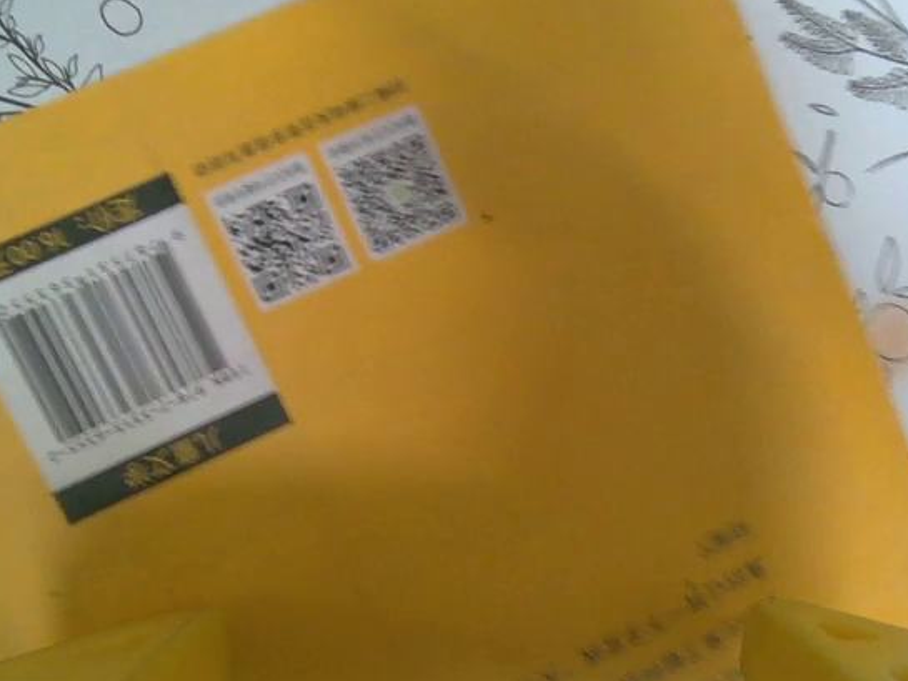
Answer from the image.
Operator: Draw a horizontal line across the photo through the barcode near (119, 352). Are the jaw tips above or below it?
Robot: The jaw tips appear below the barcode near (119, 352) in the photo.
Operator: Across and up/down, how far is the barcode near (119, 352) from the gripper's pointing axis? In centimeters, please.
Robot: To center the barcode near (119, 352) on the tool axis, the gripper moves 5.1 cm to the left and 3.8 cm up.
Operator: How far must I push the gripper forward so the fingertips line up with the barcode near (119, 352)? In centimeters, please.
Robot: Approx. 1.3 cm.
